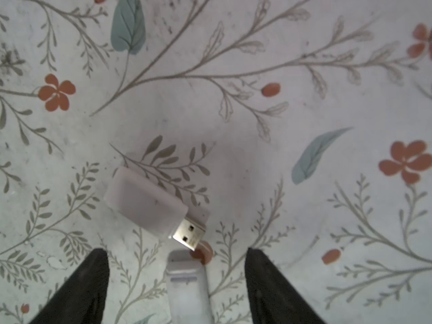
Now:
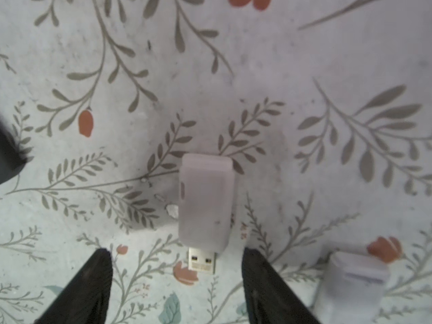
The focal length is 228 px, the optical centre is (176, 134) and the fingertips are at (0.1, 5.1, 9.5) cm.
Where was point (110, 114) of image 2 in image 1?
out of view
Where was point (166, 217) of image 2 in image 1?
[50, 269]
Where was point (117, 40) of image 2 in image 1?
out of view
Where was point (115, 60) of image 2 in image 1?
out of view
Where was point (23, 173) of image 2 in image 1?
out of view
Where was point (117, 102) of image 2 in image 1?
out of view
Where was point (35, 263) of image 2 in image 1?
out of view
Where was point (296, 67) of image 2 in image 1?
[97, 139]
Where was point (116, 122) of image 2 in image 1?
out of view
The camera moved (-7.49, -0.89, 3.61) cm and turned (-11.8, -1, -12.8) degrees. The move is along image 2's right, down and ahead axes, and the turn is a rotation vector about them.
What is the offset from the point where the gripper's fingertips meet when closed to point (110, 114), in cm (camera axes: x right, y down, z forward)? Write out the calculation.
Same point in image 1: out of view, so can't triangulate
Depth ≈ 9.4 cm
Right of the camera = (x - centre x) * depth / focal length = (110 - 176) * 9.4 / 228 = -2.7 cm
Down from the camera = (y - centre y) * depth / focal length = (114 - 134) * 9.4 / 228 = -0.8 cm
Offset = (right, down, depth) - fingertips = (-2.7, -0.8, 9.4) - (0.1, 5.1, 9.5) = (-2.8, -5.9, -0.1) cm
Is that point where the fingertips would close? no
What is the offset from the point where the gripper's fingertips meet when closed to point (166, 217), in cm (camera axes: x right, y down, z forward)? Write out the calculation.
Same point in image 1: (50, 269)
Lens distortion: small
With the camera's turn undone = (50, 269) rotated by (11.8, 1, 12.8) degrees = (45, 184)
Parallax in x = 45 - 166 = -121 px
Pixels from centre = 45 - 176 = -131 px
Depth = (focal length * move right - pixels from centre * move ahead) / parallax = (228 * (-7.49) - (-131) * 3.61) / (-121) = (-1707.72 - (-472.91)) / (-121) = -1234.81 / (-121) = 10.2 cm
Right of the camera ≈ -0.4 cm
Down from the camera ≈ 3.5 cm
Offset = (right, down, depth) - fingertips = (-0.4, 3.5, 10.2) - (0.1, 5.1, 9.5) = (-0.5, -1.6, 0.7) cm
Is that point where the fingertips would close? maybe
